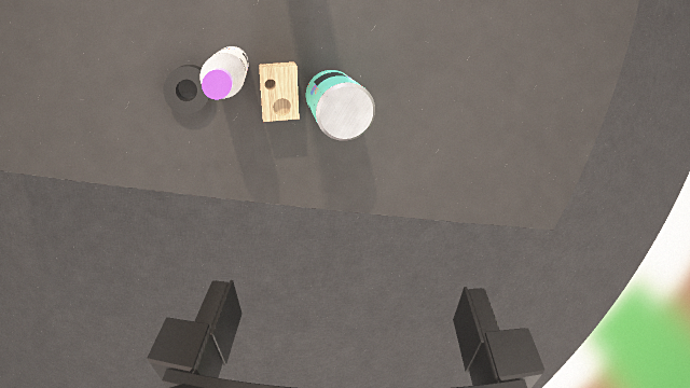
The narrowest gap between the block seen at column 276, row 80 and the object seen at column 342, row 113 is 1.5 cm.
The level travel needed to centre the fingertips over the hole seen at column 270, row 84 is 3.0 cm.
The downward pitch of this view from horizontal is 58°.
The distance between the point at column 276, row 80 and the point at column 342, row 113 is 10.4 cm.
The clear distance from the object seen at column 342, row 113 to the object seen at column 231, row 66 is 9.0 cm.
